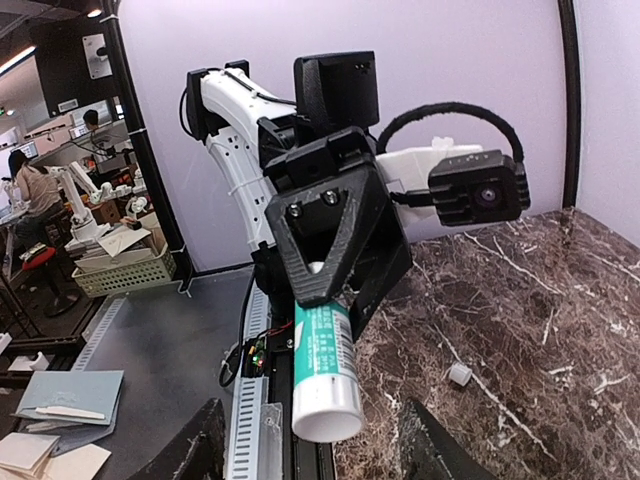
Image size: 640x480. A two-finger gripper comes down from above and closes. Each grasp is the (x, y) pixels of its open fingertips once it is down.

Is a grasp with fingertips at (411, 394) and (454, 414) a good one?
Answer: No

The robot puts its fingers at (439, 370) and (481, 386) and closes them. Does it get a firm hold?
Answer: Yes

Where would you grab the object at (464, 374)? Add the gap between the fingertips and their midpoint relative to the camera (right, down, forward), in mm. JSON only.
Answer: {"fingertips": [[441, 375], [479, 379]], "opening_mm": 51, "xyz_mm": [194, 177, 391]}

